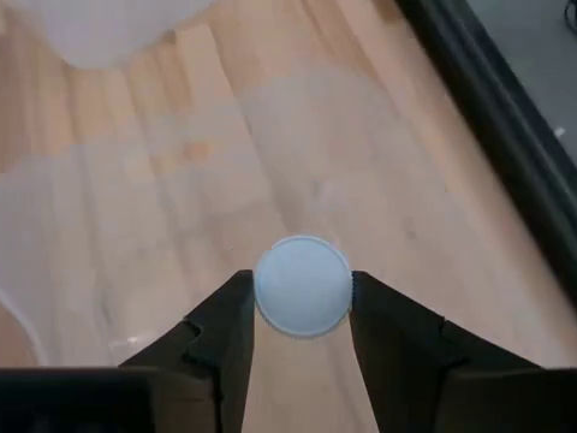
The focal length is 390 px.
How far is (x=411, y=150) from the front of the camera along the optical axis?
0.236m

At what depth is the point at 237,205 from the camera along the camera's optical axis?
206 millimetres

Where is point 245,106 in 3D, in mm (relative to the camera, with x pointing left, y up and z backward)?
(25, 65, -230)

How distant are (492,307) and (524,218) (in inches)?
2.30

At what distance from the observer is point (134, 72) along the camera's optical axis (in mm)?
227

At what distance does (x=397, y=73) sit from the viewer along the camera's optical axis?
0.840 ft

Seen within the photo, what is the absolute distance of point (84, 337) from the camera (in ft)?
0.564

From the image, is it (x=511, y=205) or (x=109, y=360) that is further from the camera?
(x=511, y=205)

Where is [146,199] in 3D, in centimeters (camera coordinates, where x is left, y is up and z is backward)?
(7.4, 0.9, -20.0)

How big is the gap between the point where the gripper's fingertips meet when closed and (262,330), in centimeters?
8.5

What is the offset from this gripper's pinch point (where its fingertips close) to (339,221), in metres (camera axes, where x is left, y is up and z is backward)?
(-0.022, 0.016, -0.102)

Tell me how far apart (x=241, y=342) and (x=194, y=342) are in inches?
0.62

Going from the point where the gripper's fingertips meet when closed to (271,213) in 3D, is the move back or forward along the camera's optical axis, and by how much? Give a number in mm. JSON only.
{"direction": "forward", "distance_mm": 97}

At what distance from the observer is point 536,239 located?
224 mm

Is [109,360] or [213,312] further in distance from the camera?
[109,360]

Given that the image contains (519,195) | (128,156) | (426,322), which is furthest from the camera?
(519,195)

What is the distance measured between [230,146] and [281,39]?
0.088 meters

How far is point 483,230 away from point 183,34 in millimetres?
215

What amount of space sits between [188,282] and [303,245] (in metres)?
0.101

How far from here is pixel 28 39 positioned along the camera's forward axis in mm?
225

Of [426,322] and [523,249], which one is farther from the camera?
[523,249]

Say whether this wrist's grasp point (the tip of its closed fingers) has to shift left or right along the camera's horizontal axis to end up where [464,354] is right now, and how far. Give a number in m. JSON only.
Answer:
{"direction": "right", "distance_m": 0.023}

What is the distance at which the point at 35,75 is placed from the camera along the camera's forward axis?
217mm

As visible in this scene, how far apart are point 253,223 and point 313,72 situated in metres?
0.109

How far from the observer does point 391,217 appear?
0.217 metres

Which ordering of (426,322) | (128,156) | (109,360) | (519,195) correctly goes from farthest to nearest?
(519,195) > (128,156) > (109,360) > (426,322)

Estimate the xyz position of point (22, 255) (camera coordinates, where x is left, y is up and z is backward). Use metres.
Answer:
(0.128, -0.019, -0.180)
